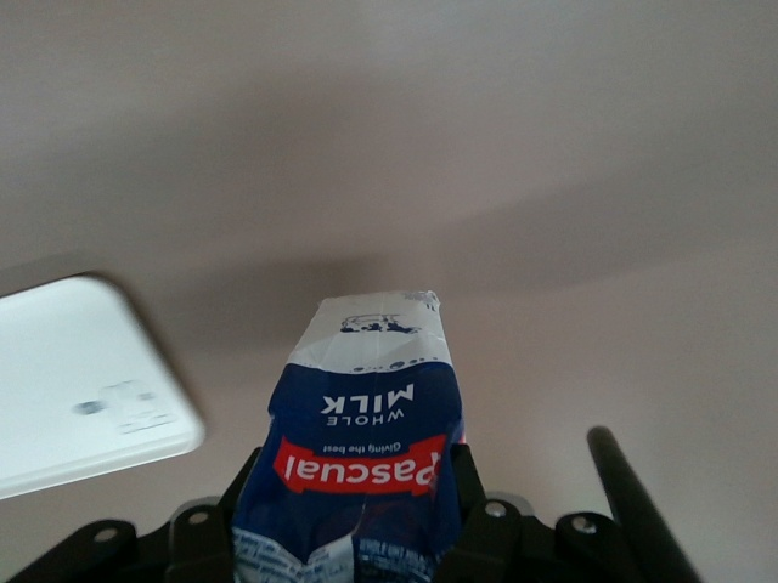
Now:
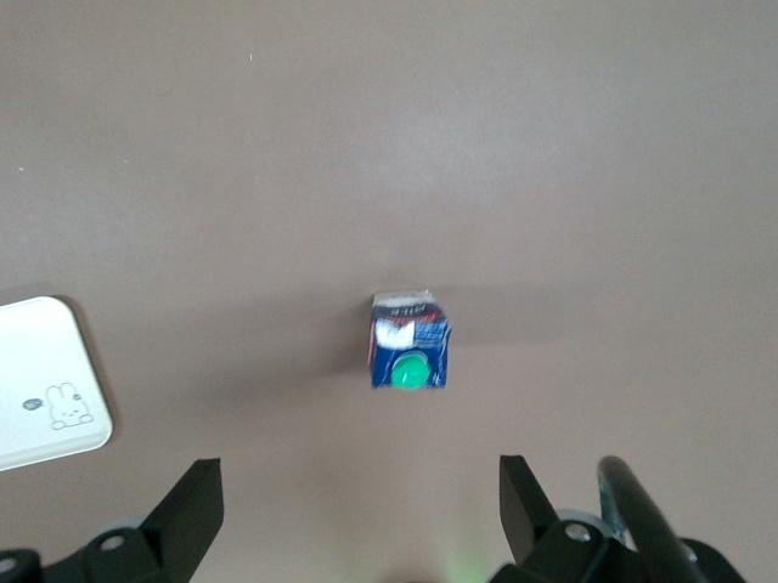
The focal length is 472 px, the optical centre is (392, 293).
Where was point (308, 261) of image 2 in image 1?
[465, 205]
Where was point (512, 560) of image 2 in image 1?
on the gripper
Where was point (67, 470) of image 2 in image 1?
[152, 472]
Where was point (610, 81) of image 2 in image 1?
out of view
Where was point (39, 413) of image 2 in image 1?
[104, 419]
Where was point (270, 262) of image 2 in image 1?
[407, 210]
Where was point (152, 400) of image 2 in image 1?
[248, 394]
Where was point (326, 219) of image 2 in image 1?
[497, 138]
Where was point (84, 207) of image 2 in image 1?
[106, 139]
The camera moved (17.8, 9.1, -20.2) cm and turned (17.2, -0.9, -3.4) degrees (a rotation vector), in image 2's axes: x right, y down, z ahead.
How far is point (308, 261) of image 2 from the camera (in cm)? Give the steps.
In image 1: (465, 205)
Lens distortion: small
With the camera's turn undone = (465, 205) rotated by (-17.2, 0.9, 3.4) degrees = (473, 353)
Disparity in x = 473 - 308 = 165 px
Pixels from centre = 473 - 392 = 81 px
Depth = (focal length * move right - pixels from centre * move ahead) / disparity = (472 * 17.8 - 81 * (-20.2)) / 165 = (8401.6 - (-1636.2)) / 165 = 10037.8 / 165 = 60.8 cm
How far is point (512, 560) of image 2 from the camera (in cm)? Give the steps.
In image 1: it moves with the camera, so can't triangulate
Depth by eye ≈ 68.2 cm
